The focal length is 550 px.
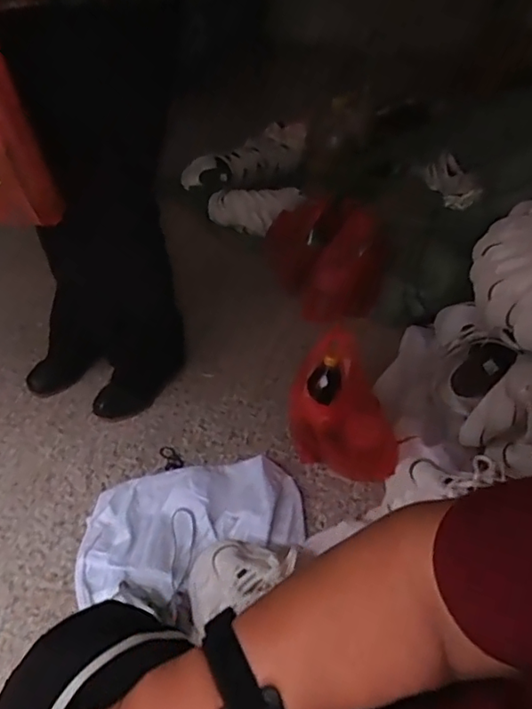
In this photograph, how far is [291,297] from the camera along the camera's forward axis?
1.354 metres

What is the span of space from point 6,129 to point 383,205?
835 mm

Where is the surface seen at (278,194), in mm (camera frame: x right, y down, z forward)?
(40, -499, 1644)

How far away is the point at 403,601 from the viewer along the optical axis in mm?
335

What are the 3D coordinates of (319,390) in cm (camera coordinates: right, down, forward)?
(9.5, 6.0, 98.7)

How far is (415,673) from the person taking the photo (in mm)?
334

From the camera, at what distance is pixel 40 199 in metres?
0.734

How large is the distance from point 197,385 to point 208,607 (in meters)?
0.523

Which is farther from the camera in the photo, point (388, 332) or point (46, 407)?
point (388, 332)

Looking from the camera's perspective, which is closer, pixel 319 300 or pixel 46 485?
pixel 46 485

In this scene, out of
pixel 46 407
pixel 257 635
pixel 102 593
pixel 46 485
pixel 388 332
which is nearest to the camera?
pixel 257 635

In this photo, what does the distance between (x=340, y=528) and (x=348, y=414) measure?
18.7 cm

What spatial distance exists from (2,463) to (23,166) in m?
0.603

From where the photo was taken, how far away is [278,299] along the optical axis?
1.345 metres

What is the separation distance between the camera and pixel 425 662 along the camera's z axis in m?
0.332

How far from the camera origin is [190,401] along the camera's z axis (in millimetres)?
1209

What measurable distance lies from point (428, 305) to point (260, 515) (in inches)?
25.97

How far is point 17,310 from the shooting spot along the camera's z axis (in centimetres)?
144.4

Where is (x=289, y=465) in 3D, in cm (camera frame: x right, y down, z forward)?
(4.5, 20.7, 108.7)

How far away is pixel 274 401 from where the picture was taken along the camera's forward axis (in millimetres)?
1223

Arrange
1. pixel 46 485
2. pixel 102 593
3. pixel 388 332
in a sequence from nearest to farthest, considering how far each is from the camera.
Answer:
pixel 102 593, pixel 46 485, pixel 388 332

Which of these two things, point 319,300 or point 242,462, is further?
point 319,300

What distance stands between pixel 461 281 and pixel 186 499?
30.84 inches
